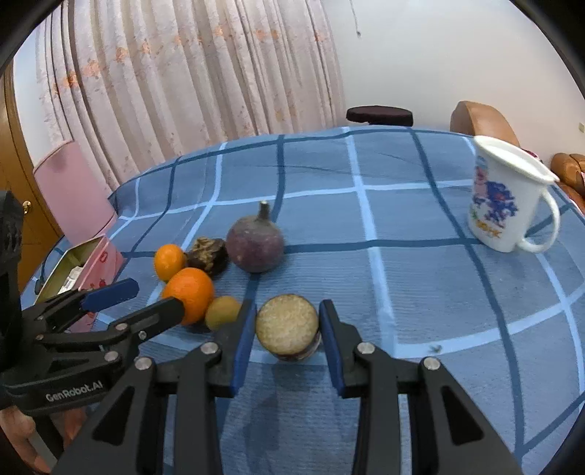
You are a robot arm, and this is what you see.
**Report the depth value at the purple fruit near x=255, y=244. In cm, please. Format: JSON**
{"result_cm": 17.2}

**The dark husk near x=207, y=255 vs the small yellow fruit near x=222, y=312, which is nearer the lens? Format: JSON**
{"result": "small yellow fruit"}

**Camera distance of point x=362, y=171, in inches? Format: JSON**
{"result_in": 11.0}

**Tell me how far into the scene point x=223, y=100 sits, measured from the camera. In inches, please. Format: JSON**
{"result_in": 43.8}

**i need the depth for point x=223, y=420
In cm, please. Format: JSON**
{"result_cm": 10.8}

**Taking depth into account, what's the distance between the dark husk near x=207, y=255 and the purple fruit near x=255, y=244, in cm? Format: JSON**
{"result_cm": 5.4}

